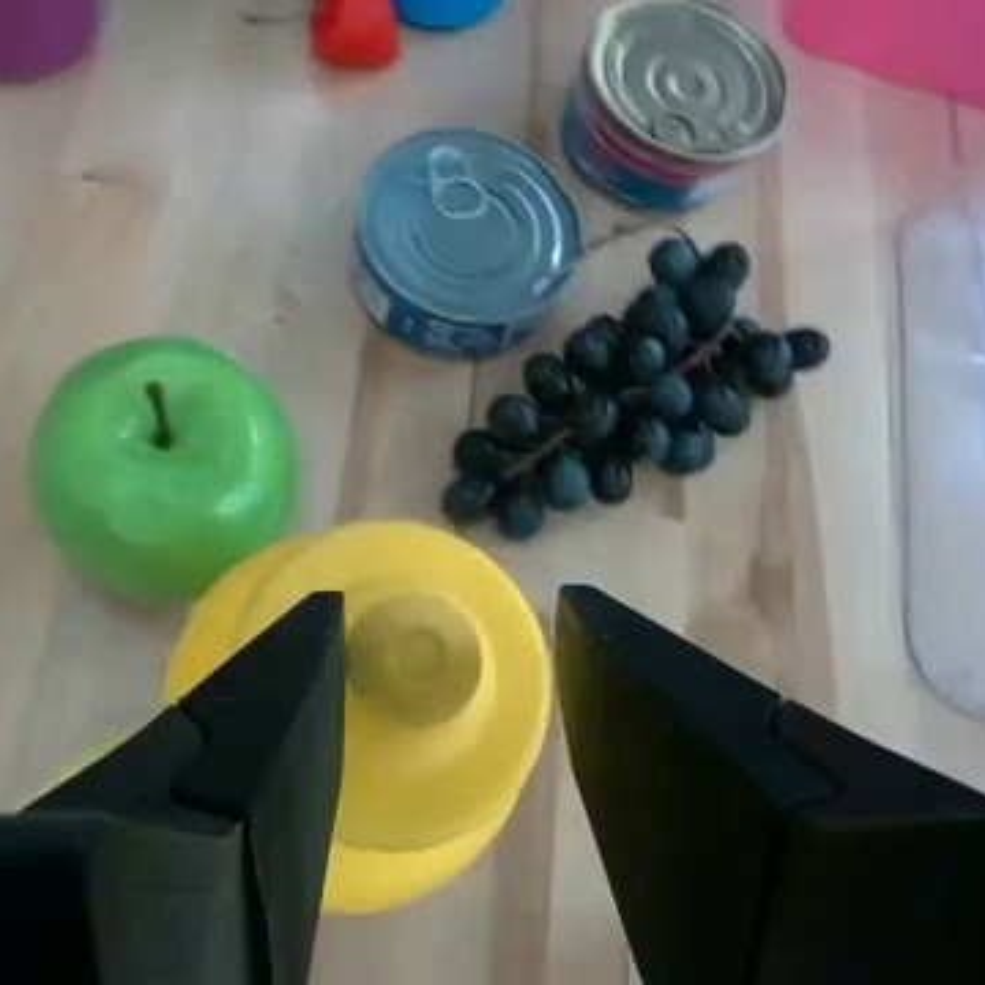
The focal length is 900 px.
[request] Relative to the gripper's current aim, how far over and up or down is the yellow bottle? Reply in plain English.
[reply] 1.2 cm to the left and 1.1 cm down in the gripper's own frame.
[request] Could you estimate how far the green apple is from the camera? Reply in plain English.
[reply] 24.8 cm, roughly.
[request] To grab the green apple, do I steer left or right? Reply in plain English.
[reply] Left, that's it.
